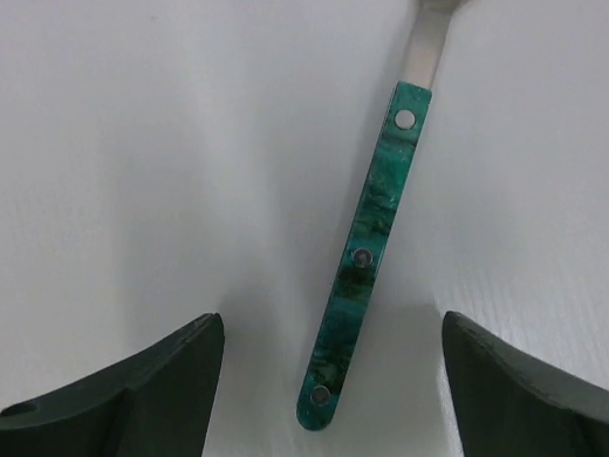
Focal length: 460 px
Query: Work out how long the handle is. Use centimeters.
Result: 11.3cm.
Query: Could you tell me the width of the handle? Use centimeters.
Result: 1.2cm.
